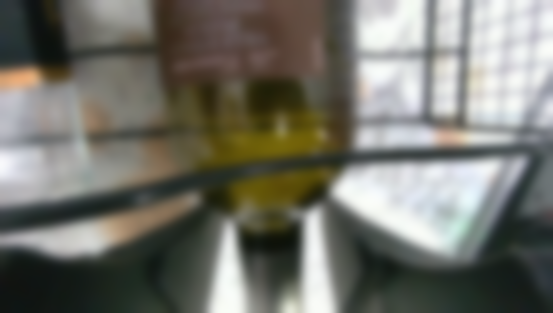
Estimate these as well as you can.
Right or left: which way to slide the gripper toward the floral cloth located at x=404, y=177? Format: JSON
{"result": "right"}

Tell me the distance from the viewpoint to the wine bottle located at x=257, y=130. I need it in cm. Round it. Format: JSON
{"result_cm": 8}

